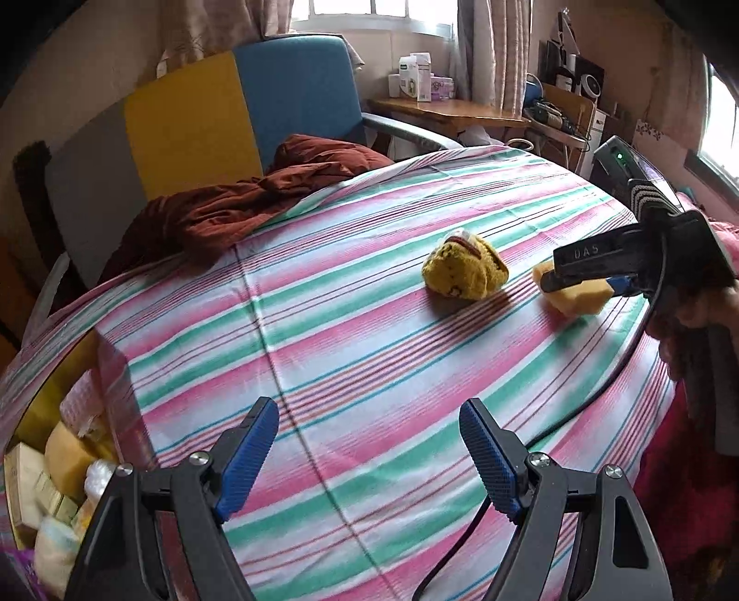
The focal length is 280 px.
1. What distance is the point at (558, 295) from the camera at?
About 0.210 m
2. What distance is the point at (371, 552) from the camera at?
About 0.126 m
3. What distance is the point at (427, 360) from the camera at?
About 0.211 m
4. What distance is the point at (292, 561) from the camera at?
About 0.121 m
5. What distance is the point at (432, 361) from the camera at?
About 0.210 m
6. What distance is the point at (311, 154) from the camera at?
About 0.528 m
